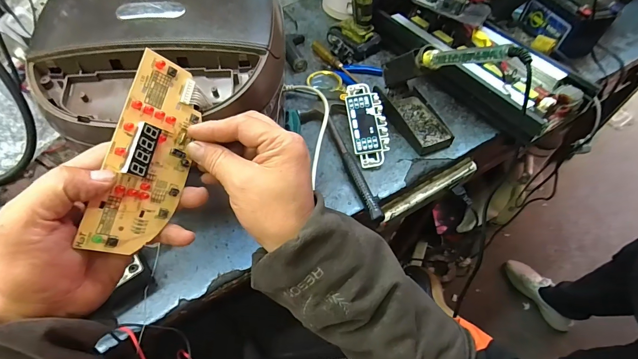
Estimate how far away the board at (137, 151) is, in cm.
26.1
